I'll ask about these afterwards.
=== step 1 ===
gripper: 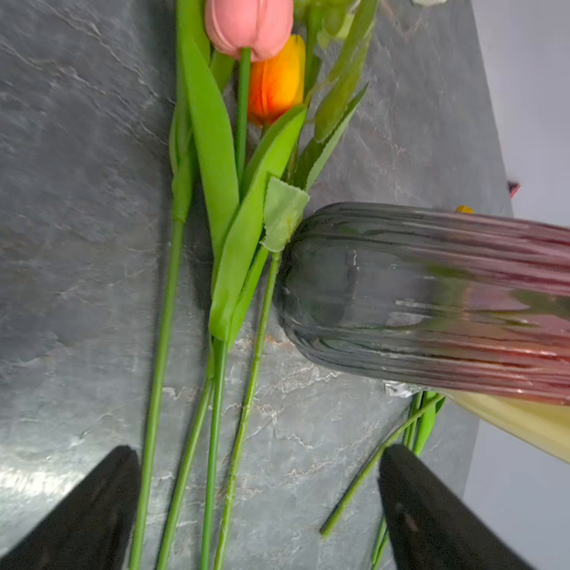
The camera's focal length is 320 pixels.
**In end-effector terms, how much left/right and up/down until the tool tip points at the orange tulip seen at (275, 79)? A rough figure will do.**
right 1cm, up 10cm

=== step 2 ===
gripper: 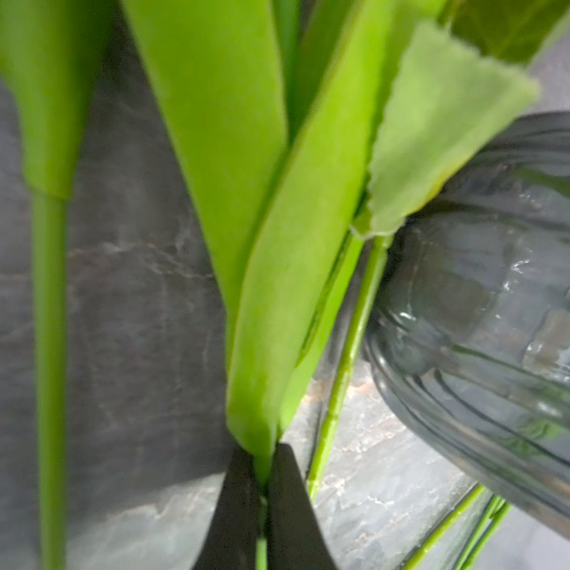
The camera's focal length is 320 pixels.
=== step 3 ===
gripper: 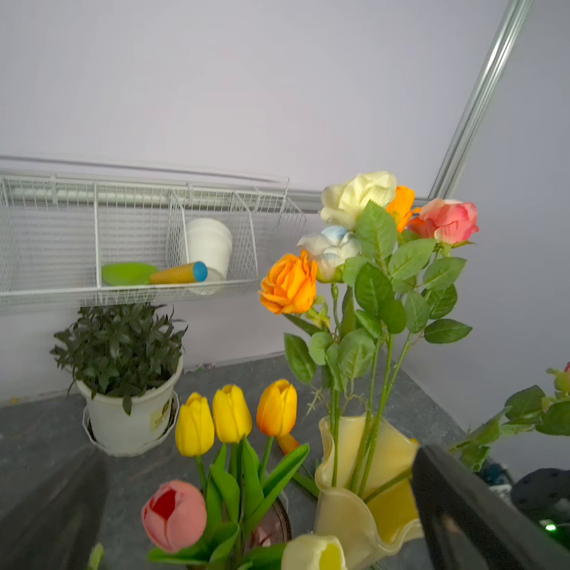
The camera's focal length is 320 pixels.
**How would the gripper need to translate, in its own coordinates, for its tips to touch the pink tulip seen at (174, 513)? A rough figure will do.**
left 5cm, down 12cm, forward 5cm

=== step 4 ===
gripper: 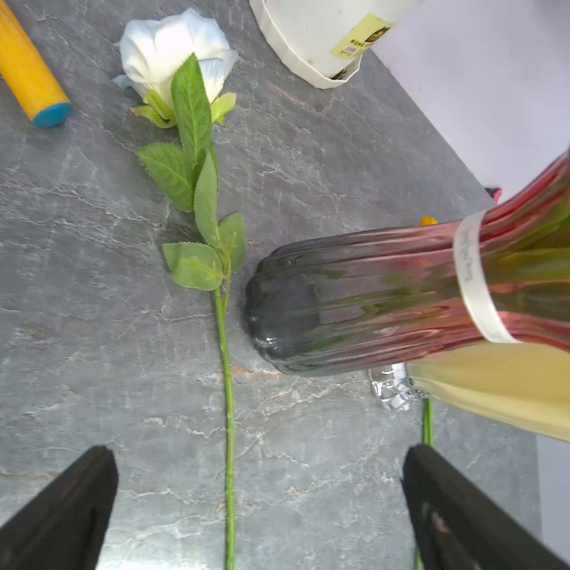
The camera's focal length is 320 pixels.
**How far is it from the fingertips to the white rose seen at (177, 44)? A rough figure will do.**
23cm

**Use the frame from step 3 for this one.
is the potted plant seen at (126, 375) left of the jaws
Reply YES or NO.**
YES

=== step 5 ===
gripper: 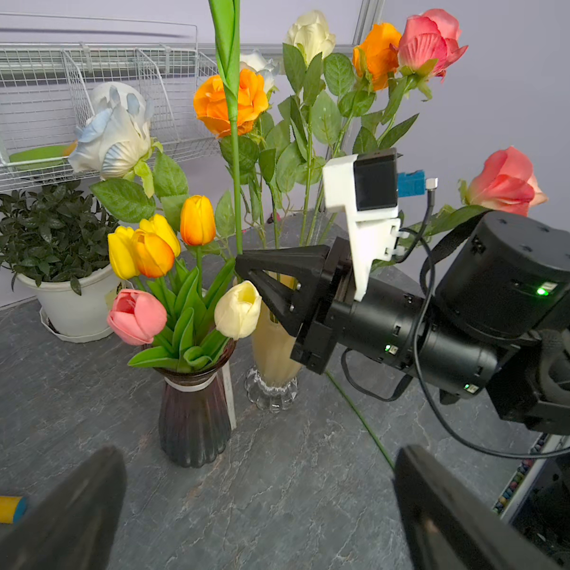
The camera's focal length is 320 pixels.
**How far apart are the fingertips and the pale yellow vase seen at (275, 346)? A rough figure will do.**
32cm

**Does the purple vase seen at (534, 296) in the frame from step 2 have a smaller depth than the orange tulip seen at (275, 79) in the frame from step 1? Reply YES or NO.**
YES

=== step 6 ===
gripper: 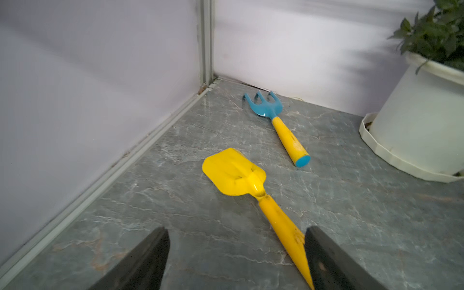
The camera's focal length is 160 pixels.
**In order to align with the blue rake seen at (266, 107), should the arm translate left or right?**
right

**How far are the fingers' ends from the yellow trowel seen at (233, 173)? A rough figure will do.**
11cm

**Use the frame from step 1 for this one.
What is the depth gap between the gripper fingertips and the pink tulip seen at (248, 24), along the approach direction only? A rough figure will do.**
9cm

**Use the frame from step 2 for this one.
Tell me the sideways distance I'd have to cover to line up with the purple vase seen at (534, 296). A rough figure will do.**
right 6cm

